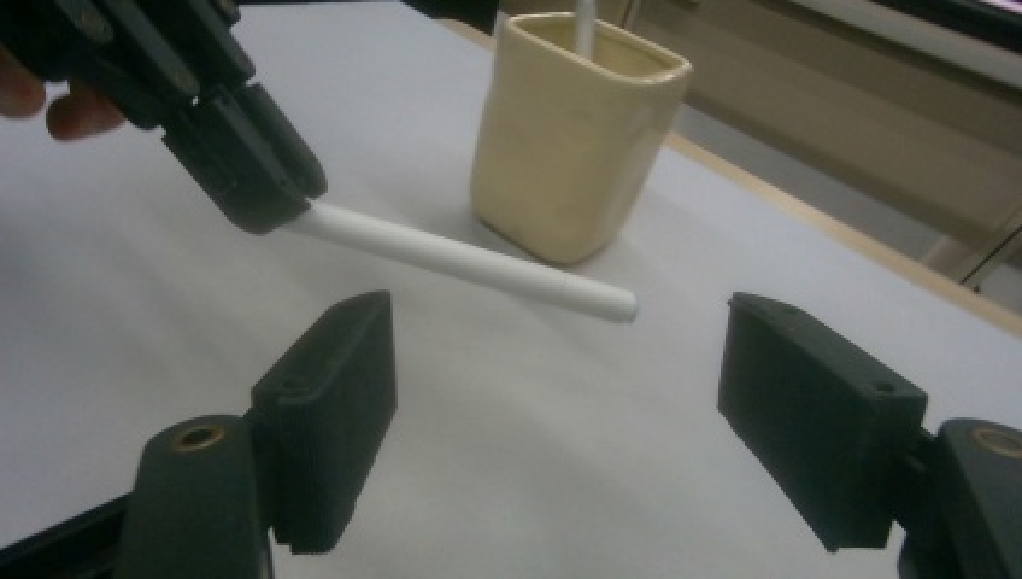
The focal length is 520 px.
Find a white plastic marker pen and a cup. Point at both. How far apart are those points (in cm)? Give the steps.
White plastic marker pen: at (466, 261), depth ≈ 18.1 cm
Cup: at (579, 112), depth ≈ 23.9 cm
Difference in the image plane ≈ 8.6 cm
Depth difference = 23.9 - 18.1 = 5.8 cm
Straight-line distance = sqrt(difference in the image plane^2 + depth difference^2) = sqrt(8.6^2 + 5.8^2) = 10.4 cm
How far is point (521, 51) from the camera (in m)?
0.24
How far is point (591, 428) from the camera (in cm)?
22.3
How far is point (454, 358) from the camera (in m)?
0.23
